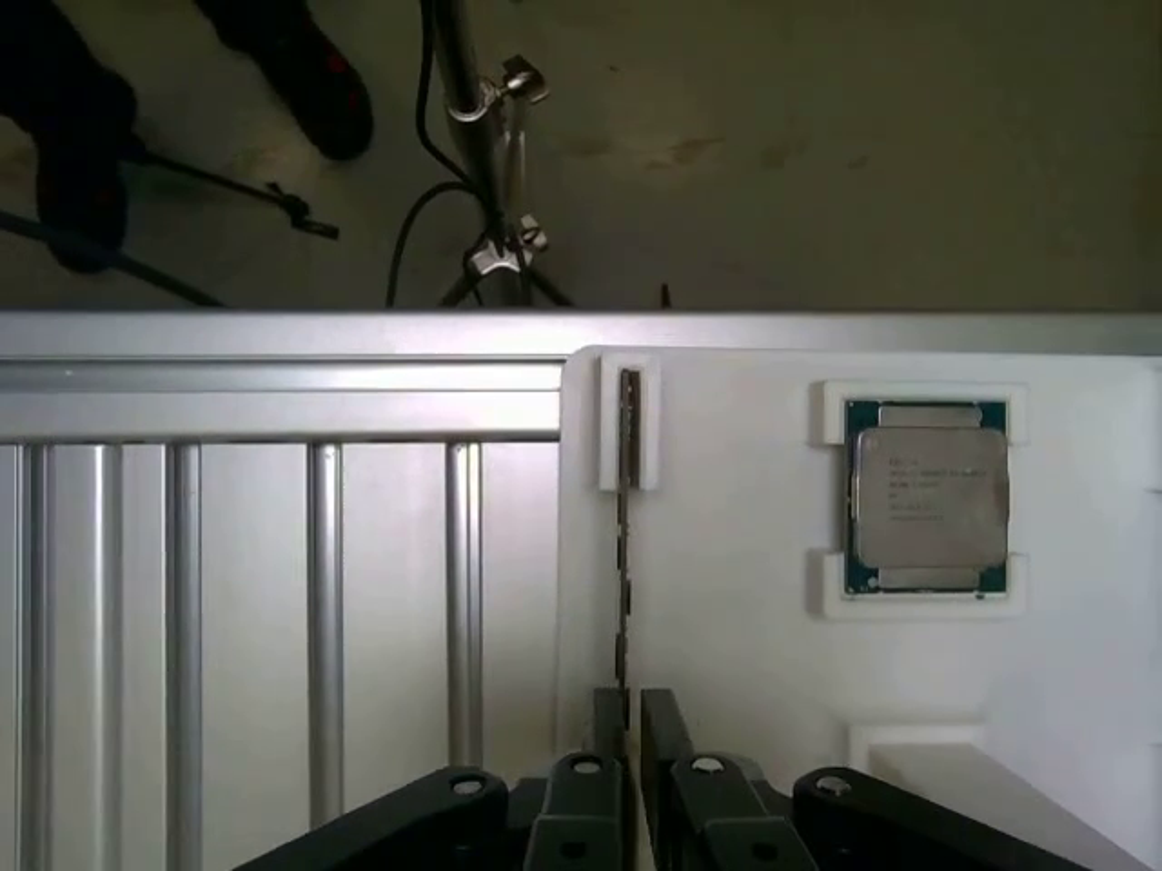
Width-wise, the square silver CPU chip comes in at 43 millimeters.
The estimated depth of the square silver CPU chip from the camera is 190 millimeters.
